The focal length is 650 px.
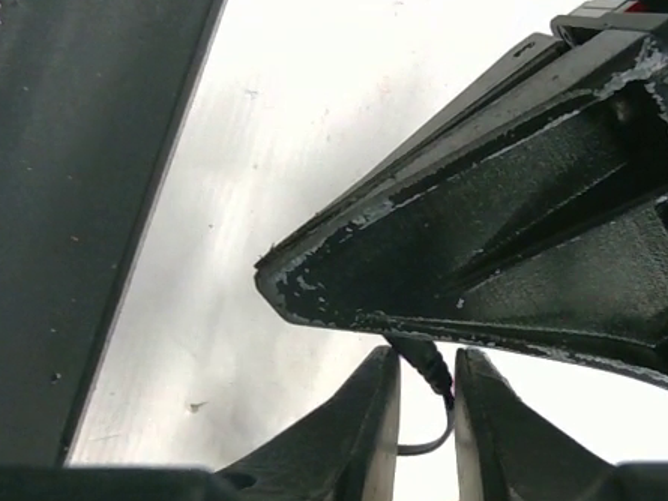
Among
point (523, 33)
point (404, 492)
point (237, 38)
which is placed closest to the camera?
point (237, 38)

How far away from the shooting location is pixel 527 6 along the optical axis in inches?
10.67

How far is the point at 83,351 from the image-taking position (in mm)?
234

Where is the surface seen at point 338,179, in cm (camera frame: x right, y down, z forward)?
(0.3, -2.7, 25.6)

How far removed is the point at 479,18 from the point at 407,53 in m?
0.037

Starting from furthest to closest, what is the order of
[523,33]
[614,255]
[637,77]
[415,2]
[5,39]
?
1. [523,33]
2. [415,2]
3. [5,39]
4. [614,255]
5. [637,77]

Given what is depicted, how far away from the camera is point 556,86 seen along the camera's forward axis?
0.103 meters

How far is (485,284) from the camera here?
121 mm

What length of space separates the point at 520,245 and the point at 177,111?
14.6 centimetres

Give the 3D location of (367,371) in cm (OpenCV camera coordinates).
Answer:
(0.7, 2.3, 12.3)

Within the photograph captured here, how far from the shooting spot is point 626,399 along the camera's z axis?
14.31 inches

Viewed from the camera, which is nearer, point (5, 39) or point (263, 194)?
point (5, 39)

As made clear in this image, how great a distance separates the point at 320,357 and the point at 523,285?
0.162 m

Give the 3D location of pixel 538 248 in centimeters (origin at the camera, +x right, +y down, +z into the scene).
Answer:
(3.7, 0.0, 11.5)

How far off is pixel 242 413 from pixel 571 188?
0.186m

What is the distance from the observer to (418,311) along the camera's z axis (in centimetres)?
12.5

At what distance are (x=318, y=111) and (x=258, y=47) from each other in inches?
1.20

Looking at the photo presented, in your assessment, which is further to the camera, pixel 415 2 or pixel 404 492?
pixel 404 492

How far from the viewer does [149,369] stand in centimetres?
24.5

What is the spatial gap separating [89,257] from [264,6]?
10.2 centimetres

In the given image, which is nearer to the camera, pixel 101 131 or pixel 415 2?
pixel 101 131

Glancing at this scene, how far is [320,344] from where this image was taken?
0.271m

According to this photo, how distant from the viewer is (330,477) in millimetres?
74
